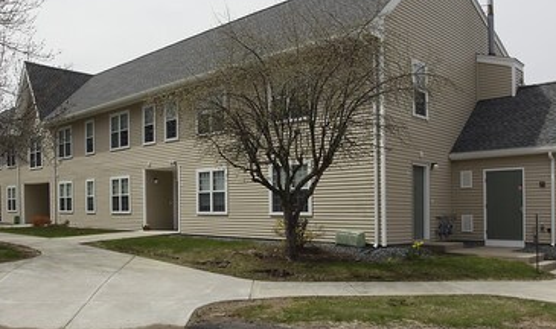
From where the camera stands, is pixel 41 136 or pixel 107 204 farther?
pixel 107 204

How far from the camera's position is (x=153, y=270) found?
1435 centimetres

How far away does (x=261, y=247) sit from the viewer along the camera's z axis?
58.0ft

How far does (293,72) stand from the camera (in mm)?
13671

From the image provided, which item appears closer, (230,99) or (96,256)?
(230,99)

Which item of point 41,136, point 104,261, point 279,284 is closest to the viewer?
point 279,284

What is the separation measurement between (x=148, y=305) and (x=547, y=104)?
1443 centimetres

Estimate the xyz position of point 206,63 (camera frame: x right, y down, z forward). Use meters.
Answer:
(-2.55, -3.61, 22.23)

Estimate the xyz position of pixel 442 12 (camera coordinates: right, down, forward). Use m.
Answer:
(5.18, -4.78, 19.78)

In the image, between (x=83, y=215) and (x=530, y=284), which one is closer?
(x=530, y=284)

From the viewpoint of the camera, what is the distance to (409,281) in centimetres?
1350

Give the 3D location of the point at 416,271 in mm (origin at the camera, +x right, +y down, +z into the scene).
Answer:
(3104, 2398, 14328)

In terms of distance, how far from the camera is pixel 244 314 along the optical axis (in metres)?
9.87

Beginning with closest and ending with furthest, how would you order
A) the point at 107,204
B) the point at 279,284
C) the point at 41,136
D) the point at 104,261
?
the point at 279,284
the point at 104,261
the point at 41,136
the point at 107,204

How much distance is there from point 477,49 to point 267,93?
419 inches

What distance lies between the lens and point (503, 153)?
1853 centimetres

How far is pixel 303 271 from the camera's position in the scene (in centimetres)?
1402

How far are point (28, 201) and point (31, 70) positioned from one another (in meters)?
7.24

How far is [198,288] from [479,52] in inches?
575

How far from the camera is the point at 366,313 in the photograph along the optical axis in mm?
9926

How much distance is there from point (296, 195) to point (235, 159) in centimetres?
171

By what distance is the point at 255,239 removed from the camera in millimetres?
19704

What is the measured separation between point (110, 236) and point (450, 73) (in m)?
13.0
